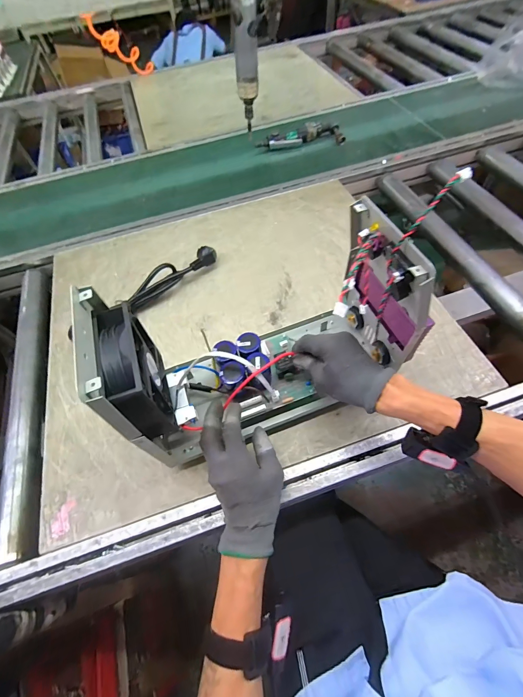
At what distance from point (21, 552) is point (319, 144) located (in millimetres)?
1091

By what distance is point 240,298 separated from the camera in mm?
602

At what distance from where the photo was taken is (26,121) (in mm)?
1255

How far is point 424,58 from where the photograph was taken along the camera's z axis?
1.35 m

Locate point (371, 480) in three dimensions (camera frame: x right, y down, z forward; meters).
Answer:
(0.393, 0.470, 1.110)

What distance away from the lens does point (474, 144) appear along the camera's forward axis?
2.862 ft

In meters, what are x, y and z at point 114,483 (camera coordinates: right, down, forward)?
(-0.211, 0.193, 0.446)

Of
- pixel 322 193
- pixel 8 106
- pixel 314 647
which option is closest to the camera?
pixel 314 647

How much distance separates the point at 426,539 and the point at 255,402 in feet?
3.36

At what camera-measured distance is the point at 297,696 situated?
38.1 cm

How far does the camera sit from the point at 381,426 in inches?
17.71

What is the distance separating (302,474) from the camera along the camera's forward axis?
427mm

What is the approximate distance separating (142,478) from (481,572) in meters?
1.16

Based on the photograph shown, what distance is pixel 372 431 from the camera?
45.2cm

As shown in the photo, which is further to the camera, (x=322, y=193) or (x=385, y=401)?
(x=322, y=193)

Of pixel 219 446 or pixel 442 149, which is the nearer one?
pixel 219 446

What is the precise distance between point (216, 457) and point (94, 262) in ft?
1.83

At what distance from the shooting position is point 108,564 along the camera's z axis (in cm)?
38.9

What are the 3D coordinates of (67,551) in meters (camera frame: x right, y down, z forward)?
(-0.253, 0.265, 0.406)

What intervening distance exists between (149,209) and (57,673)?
997mm

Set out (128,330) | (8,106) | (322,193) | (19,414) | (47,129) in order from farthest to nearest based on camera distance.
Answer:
(8,106) > (47,129) > (322,193) > (19,414) > (128,330)

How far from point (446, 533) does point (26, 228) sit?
1550mm

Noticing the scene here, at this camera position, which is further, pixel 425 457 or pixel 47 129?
pixel 47 129
